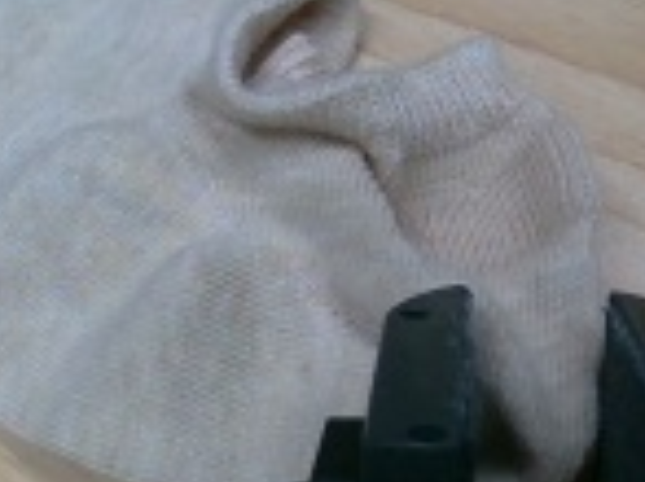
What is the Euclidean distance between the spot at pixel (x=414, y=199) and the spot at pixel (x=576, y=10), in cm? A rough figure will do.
~5 cm
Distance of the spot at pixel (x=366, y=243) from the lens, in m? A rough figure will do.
~0.11 m
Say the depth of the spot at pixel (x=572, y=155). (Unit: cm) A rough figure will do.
~11 cm
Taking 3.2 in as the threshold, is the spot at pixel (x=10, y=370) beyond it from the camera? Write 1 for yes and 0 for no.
1
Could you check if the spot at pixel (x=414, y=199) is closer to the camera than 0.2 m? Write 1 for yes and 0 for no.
1
